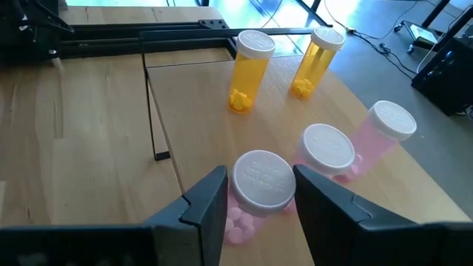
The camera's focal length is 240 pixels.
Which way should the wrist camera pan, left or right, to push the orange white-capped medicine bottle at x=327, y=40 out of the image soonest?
left
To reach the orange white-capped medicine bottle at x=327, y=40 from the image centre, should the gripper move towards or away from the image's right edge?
towards
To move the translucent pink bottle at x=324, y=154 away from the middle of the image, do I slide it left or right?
right
